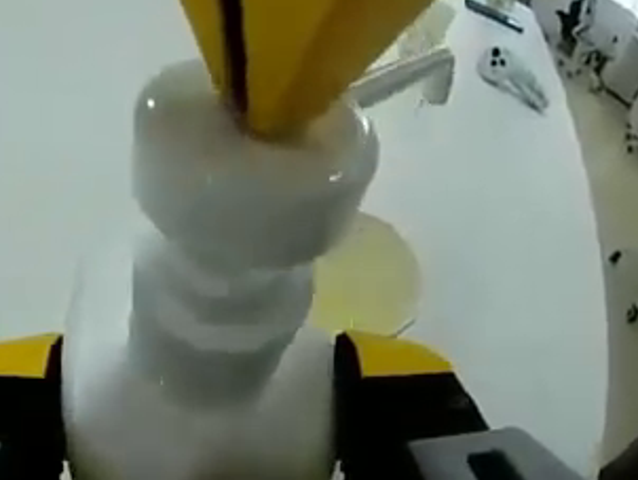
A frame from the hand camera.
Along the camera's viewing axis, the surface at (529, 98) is 62 cm out.
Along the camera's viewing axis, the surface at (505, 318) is 32 cm out.
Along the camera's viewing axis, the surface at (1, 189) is 24 cm out.
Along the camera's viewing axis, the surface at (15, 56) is 33 cm out.
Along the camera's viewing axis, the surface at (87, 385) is 8 cm out.
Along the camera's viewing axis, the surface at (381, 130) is 43 cm out.
